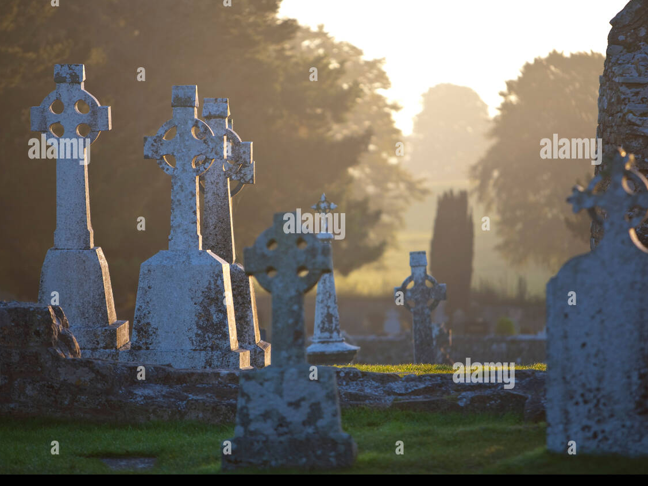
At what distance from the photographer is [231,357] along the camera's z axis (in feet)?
34.4

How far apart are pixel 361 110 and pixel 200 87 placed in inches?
908

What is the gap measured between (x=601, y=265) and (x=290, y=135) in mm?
25702

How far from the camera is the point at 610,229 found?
6.64m

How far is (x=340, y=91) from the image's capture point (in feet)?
110

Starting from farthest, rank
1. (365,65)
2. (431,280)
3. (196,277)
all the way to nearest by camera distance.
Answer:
1. (365,65)
2. (431,280)
3. (196,277)

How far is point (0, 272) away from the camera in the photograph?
2174cm

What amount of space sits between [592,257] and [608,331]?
534 mm

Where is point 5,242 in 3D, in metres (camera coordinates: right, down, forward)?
(-7.42, -0.01, 21.61)

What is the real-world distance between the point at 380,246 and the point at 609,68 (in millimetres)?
21710

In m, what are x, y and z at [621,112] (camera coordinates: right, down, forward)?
(3.61, -1.58, 11.37)

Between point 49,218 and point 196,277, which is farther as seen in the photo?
point 49,218

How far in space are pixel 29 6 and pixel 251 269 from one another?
17155 millimetres

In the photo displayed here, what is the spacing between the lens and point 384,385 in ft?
32.3

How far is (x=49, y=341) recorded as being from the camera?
9.00 metres

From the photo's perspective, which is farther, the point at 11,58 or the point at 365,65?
the point at 365,65

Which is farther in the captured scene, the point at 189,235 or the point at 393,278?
the point at 393,278

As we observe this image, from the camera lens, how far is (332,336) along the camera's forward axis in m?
17.1

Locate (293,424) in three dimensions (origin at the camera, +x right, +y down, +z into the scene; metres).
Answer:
(-0.23, 1.34, 6.85)

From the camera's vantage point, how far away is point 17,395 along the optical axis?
8.95m

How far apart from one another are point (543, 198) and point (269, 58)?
64.0 ft

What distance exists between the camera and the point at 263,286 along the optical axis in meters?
7.03
